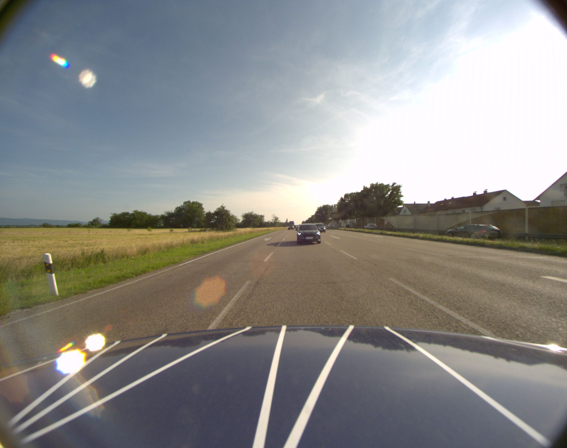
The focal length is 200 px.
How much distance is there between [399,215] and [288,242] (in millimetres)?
35345

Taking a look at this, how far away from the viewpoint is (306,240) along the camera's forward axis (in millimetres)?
17925

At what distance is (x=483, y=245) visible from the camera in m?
10.8

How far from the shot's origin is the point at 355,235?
69.8 ft

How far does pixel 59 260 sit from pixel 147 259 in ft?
9.85

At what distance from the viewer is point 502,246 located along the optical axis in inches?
390

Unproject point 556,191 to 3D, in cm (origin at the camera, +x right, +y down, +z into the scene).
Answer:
(4516, -570, 3312)

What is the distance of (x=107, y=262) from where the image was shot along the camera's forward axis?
963 centimetres

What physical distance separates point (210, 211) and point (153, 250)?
94.4 ft

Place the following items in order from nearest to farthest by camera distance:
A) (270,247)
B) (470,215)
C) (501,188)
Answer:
(270,247) < (470,215) < (501,188)

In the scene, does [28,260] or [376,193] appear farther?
[376,193]

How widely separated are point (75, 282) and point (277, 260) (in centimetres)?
703

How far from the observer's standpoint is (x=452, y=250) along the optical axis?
9978mm

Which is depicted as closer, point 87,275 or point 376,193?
point 87,275

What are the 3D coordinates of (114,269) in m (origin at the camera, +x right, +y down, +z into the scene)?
(-7.10, 1.81, 8.34)

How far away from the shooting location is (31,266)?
25.9 ft

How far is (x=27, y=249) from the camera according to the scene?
1343 centimetres

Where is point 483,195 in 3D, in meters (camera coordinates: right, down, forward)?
(48.53, -7.44, 48.51)

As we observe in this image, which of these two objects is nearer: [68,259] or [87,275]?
[87,275]

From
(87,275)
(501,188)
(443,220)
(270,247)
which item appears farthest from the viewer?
(501,188)

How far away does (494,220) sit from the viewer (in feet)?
72.5

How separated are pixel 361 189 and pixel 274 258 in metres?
62.8

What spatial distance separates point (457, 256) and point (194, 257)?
12.3 metres
